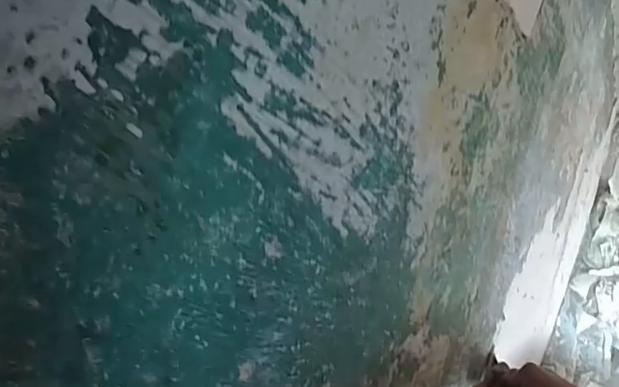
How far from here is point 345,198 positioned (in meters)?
0.26

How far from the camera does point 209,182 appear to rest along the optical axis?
7.39 inches

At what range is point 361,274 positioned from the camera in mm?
295

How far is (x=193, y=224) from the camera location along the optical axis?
7.30 inches

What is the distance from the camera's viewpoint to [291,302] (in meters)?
0.24

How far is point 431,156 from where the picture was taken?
32.8cm

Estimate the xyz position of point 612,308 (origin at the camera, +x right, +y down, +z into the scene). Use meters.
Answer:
(0.801, 0.293, 1.100)

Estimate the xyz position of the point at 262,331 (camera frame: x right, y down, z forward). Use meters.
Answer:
(-0.024, 0.064, 0.232)

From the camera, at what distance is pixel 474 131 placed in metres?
0.38

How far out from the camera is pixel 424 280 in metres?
0.37

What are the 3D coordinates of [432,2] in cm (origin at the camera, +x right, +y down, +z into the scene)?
(6.3, -11.6, 27.2)

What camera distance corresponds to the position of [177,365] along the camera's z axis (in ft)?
0.63
